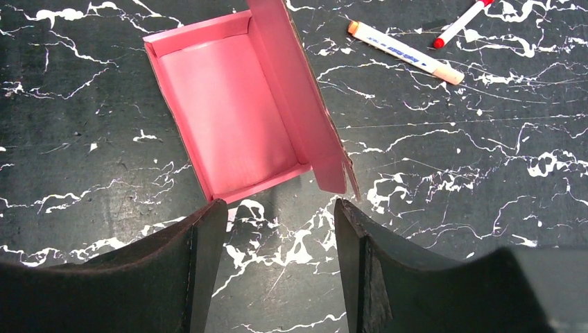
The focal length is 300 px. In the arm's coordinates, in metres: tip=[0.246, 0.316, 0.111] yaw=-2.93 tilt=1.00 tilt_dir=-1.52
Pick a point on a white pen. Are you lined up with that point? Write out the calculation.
White pen: pixel (364, 32)
Going straight down, the gripper lands at: (254, 203)
Offset right in the picture ≈ 0.094 m
Offset up in the picture ≈ 0.149 m
Picture right, in the arm's axes = (cos(yaw), sin(yaw)) = (cos(-2.93), sin(-2.93)) = (-0.978, -0.210)
Picture up, in the arm's axes = (-sin(yaw), cos(yaw)) = (0.210, -0.978)
Move = offset right × picture right + offset up × picture up = 0.094 × (-0.978, -0.210) + 0.149 × (0.210, -0.978) = (-0.061, -0.165) m
Target = tip + move = (0.246, 0.316) + (-0.061, -0.165) = (0.185, 0.151) m
Length of the move = √((-0.061)² + (-0.165)²) = 0.176 m
Lined up (within 0.02 m)? 0.176 ≥ 0.02, so no
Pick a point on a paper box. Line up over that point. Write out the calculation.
Paper box: pixel (239, 87)
Going straight down, the gripper lands at: (254, 203)
Offset right in the picture ≈ -0.014 m
Offset up in the picture ≈ 0.093 m
Picture right, in the arm's axes = (cos(yaw), sin(yaw)) = (cos(-2.93), sin(-2.93)) = (-0.978, -0.210)
Picture up, in the arm's axes = (-sin(yaw), cos(yaw)) = (0.210, -0.978)
Move = offset right × picture right + offset up × picture up = -0.014 × (-0.978, -0.210) + 0.093 × (0.210, -0.978) = (0.033, -0.088) m
Target = tip + move = (0.246, 0.316) + (0.033, -0.088) = (0.279, 0.228) m
Length of the move = √(0.033² + (-0.088)²) = 0.094 m
Lined up before moving (within 0.02 m)? 0.094 ≥ 0.02, so no
